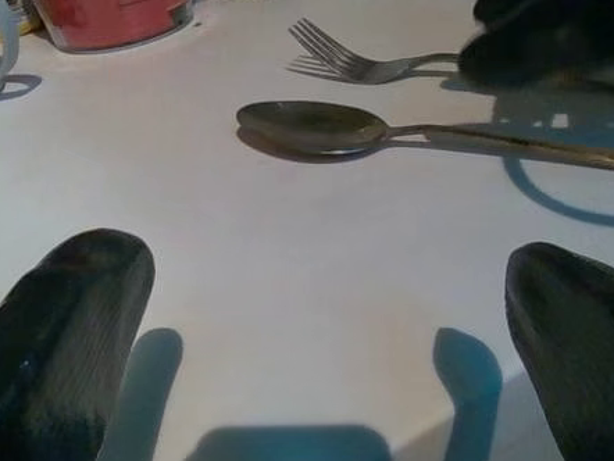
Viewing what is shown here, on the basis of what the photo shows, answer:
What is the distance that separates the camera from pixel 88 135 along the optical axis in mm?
269

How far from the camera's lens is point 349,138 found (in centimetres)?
22.2

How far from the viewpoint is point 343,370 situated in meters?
0.141

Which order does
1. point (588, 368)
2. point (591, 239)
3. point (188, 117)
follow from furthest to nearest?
point (188, 117) > point (591, 239) > point (588, 368)

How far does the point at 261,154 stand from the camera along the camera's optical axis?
0.760 ft

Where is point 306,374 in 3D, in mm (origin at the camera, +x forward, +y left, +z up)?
(141, 0, -35)

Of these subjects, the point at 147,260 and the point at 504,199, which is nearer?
the point at 147,260

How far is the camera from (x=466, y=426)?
0.134 metres

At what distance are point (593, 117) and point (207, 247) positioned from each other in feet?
0.517

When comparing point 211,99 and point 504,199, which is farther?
point 211,99

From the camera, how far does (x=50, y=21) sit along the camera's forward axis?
1.197ft

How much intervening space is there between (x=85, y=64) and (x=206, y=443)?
0.299 m

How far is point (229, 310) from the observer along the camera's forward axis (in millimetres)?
161

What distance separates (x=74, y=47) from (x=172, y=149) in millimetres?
184

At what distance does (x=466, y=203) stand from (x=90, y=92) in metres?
0.228

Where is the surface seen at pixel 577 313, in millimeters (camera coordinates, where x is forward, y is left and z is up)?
(82, -38, -12)

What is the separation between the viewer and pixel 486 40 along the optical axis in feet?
0.599

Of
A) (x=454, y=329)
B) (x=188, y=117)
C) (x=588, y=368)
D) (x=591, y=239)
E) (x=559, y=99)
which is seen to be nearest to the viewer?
(x=588, y=368)

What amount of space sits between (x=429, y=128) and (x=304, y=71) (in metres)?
0.096

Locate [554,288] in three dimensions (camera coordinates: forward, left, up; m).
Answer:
(0.088, -0.038, -0.009)

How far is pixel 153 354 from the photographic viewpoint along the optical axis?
0.151m

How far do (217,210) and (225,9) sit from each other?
265mm
